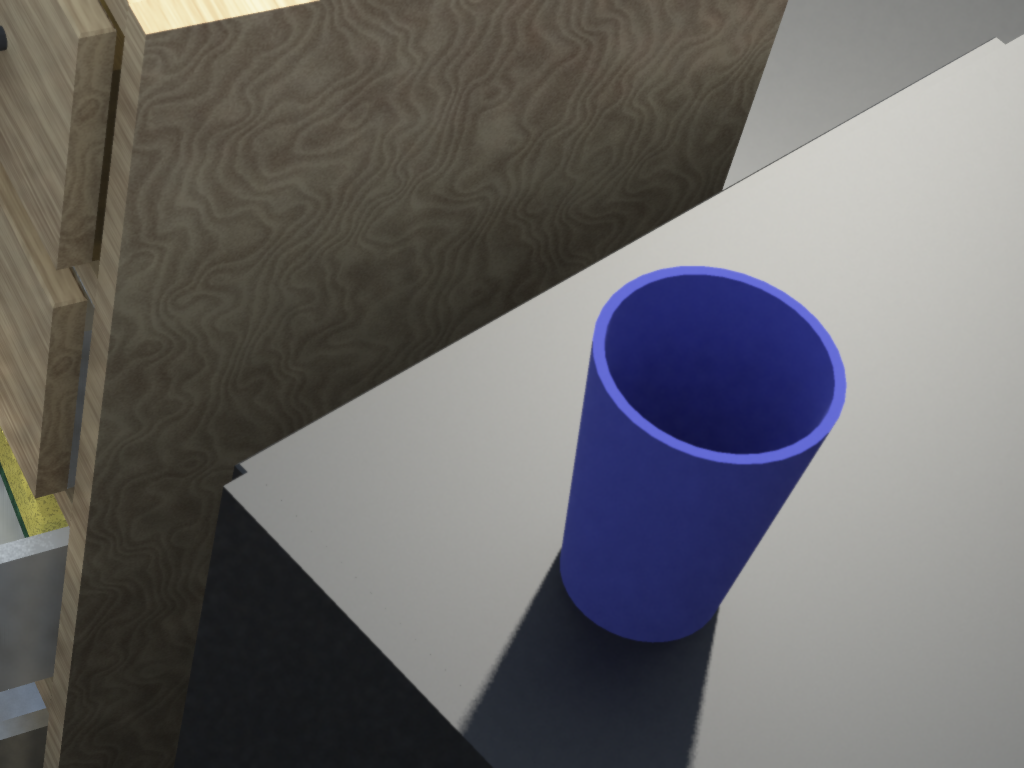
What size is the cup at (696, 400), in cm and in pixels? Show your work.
Physical span ≈ 10.4 cm
Edge pixels: (571, 598), (770, 285)
Span in the image = √((770 - 571)² + (598 - 285)²) = 371 px
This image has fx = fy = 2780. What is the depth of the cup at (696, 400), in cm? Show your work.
Distance from the camera = focal length × physical span / span in the image = 2780 × 10.4 / 371 = 77.9 cm
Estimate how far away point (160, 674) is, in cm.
106.9
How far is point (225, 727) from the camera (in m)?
0.827
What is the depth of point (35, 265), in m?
0.914
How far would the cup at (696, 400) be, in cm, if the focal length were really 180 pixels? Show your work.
Distance from the camera = focal length × physical span / span in the image = 180 × 10.4 / 371 = 5.0 cm
